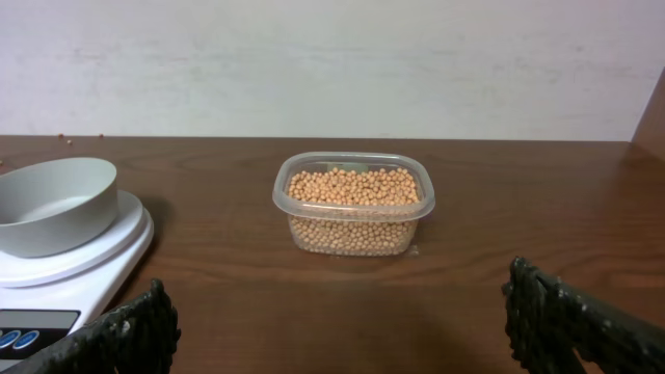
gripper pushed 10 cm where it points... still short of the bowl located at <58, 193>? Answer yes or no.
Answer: yes
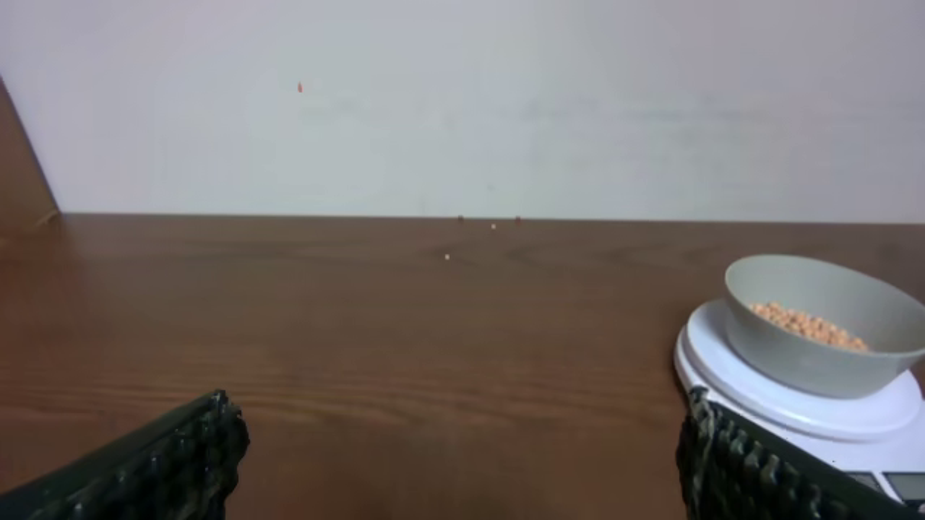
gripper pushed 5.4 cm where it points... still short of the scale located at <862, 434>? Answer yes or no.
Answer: yes
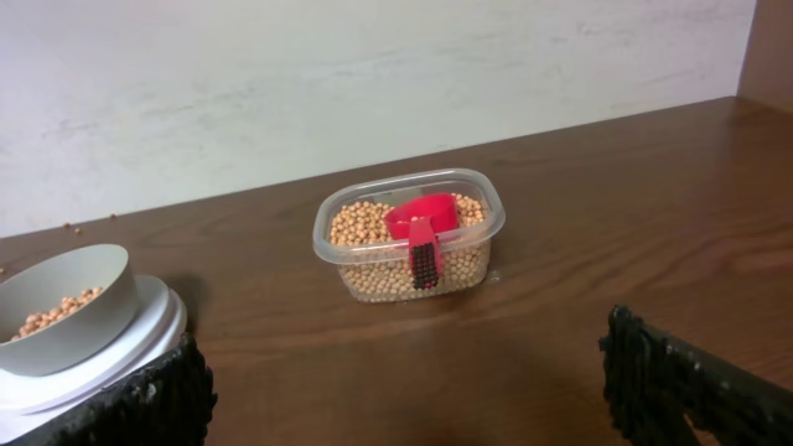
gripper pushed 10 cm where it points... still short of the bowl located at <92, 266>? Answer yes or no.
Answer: yes
